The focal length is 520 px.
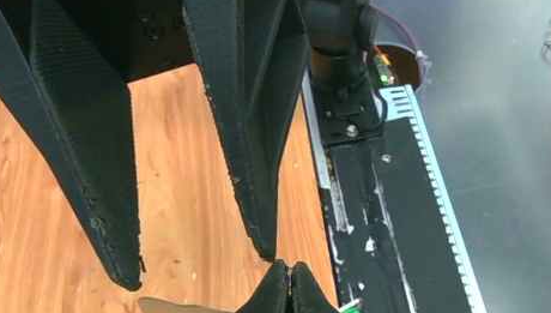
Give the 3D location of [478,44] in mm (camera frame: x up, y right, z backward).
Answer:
(139, 256, -655)

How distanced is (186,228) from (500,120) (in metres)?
0.370

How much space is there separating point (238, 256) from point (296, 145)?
148mm

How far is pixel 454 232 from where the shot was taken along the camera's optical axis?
1.674 feet

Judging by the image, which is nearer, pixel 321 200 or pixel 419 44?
pixel 321 200

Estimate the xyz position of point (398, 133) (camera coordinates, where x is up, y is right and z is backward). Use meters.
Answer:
(0.025, 0.139, -0.587)

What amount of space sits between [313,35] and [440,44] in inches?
8.35

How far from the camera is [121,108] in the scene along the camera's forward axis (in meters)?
0.170

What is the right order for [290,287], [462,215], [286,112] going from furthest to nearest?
[462,215] > [286,112] > [290,287]

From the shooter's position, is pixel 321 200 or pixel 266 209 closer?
pixel 266 209

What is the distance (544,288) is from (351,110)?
275 millimetres

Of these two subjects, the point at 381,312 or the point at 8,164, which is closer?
the point at 381,312

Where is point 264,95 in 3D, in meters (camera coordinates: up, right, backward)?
(0.018, -0.003, -0.157)

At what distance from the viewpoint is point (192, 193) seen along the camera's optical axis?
1.881 ft

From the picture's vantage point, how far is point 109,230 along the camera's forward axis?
0.459ft

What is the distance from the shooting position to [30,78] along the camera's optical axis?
130mm

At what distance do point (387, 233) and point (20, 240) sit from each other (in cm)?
39.3

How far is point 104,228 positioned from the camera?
138mm

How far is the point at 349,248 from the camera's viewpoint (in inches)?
20.23

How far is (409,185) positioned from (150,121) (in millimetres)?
318

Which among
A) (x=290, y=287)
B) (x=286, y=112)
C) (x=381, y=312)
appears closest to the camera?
(x=290, y=287)

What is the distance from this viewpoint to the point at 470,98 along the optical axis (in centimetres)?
60.7

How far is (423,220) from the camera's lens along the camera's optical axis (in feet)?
1.707
